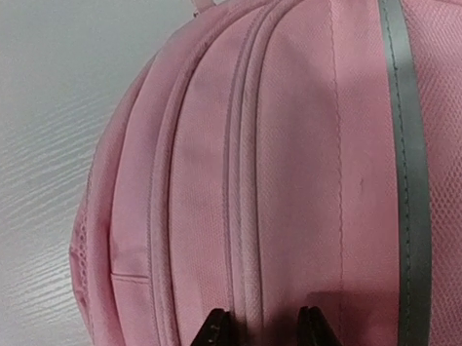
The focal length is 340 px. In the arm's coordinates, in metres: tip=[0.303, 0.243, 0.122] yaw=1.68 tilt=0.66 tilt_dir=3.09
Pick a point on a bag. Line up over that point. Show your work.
Bag: pixel (355, 142)
Spot straight below the gripper: (276, 318)
Error right in the picture ≈ 0.025 m
Error up in the picture ≈ 0.055 m
Picture right, in the arm's axes = (cos(yaw), sin(yaw)) = (cos(1.68), sin(1.68)) = (-0.109, 0.994)
Picture up, in the arm's axes = (-sin(yaw), cos(yaw)) = (-0.994, -0.109)
Move = error right × picture right + error up × picture up = 0.025 × (-0.109, 0.994) + 0.055 × (-0.994, -0.109) = (-0.057, 0.019) m
Goal = tip + move = (0.303, 0.243) + (-0.057, 0.019) = (0.246, 0.262) m
Distance to move = √((-0.057)² + 0.019²) = 0.060 m
Lined up before the move (within 0.02 m)? 0.060 ≥ 0.02, so no
